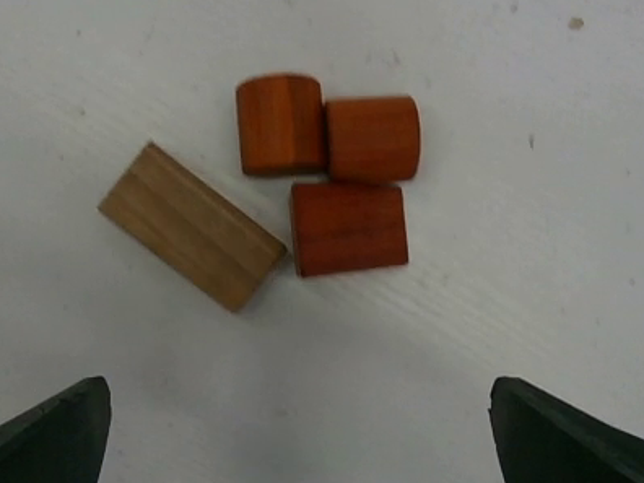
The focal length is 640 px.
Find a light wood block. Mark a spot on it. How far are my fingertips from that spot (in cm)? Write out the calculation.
Where the fingertips would meet: pixel (304, 378), depth ≈ 14.9 cm
Light wood block: pixel (191, 225), depth ≈ 21.4 cm
Forward = object depth - fingertip depth = 21.4 - 14.9 = 6.5 cm
Right of the fingertips ≈ -3.9 cm
Down from the fingertips ≈ -4.3 cm
Distance = sqrt(forward^2 + right^2 + down^2) = sqrt(6.5^2 + (-3.9)^2 + (-4.3)^2) = 8.7 cm
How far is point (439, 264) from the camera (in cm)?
23.5
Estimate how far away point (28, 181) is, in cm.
22.1
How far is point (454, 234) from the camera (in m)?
0.235
